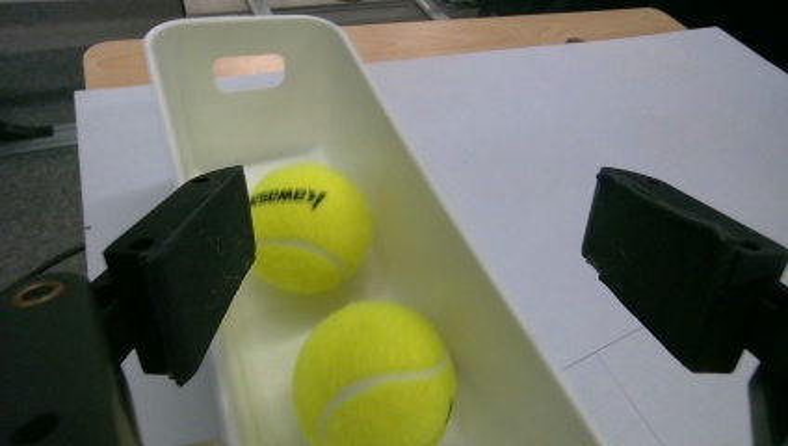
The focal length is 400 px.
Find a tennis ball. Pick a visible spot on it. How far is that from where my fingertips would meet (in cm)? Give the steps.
Where the fingertips would meet: pixel (411, 205), depth: about 10.8 cm
Tennis ball: pixel (372, 376), depth: about 14.7 cm
Ahead = object depth - fingertip depth = 14.7 - 10.8 = 3.9 cm
Right of the fingertips: about -1.2 cm
Down from the fingertips: about 6.0 cm
Distance = sqrt(ahead^2 + right^2 + down^2) = sqrt(3.9^2 + (-1.2)^2 + 6.0^2) = 7.3 cm
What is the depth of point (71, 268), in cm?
89.9
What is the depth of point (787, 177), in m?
0.394
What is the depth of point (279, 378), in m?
0.201
